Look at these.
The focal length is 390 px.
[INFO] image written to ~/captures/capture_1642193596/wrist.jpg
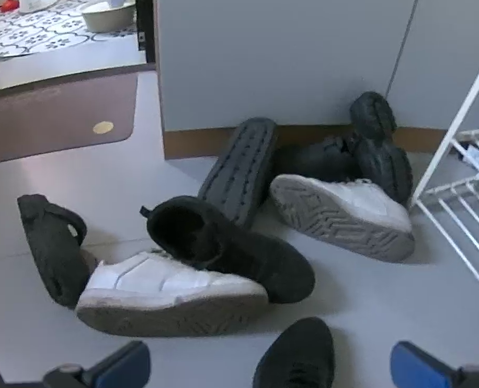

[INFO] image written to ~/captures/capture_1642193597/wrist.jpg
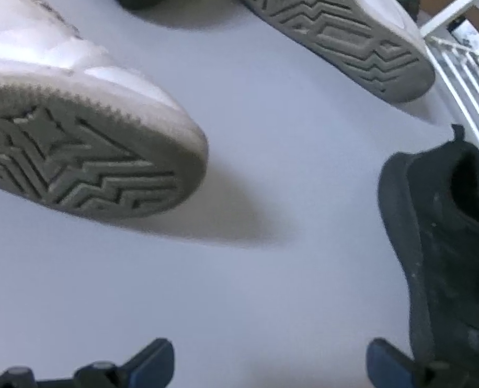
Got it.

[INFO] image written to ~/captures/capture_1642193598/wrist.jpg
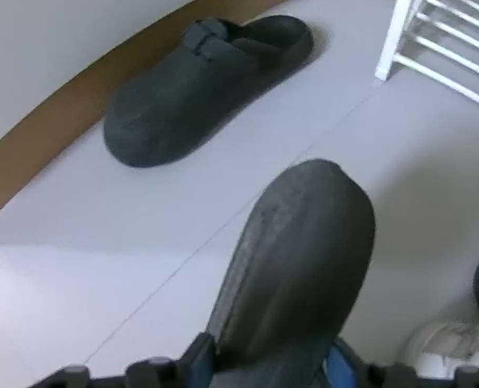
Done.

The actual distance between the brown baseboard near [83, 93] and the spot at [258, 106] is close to 0.21 m.
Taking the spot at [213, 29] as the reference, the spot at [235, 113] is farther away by 0.06 m.
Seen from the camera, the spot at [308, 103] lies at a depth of 0.45 m.
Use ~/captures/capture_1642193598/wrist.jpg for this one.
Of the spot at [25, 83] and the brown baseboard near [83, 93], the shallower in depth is the spot at [25, 83].
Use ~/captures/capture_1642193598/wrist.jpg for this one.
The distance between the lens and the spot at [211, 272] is 0.35 m.
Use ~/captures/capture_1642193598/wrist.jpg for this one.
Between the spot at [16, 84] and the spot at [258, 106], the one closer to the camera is the spot at [16, 84].
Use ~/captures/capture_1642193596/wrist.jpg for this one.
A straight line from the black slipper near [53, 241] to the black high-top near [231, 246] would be 0.30 m long.
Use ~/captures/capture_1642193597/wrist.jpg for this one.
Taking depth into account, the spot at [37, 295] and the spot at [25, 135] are 0.10 m apart.
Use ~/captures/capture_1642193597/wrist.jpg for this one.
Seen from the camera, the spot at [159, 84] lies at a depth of 0.33 m.
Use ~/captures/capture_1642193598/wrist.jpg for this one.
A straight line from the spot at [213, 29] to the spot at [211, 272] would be 0.25 m long.
